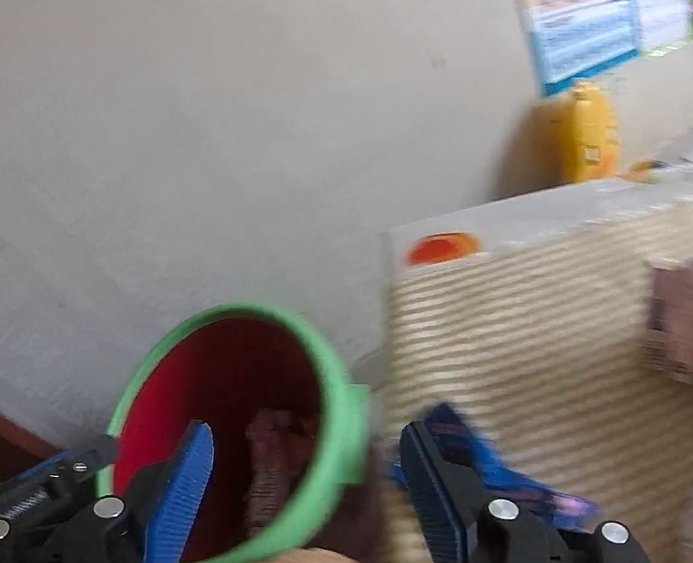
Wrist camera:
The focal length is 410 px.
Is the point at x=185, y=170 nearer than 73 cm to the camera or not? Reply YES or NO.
YES
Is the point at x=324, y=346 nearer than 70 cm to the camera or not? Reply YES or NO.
YES
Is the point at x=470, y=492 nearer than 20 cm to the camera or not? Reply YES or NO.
YES
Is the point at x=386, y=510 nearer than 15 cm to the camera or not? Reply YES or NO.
NO
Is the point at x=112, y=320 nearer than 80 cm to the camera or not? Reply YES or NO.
YES
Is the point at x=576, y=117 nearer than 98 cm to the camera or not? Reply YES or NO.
YES
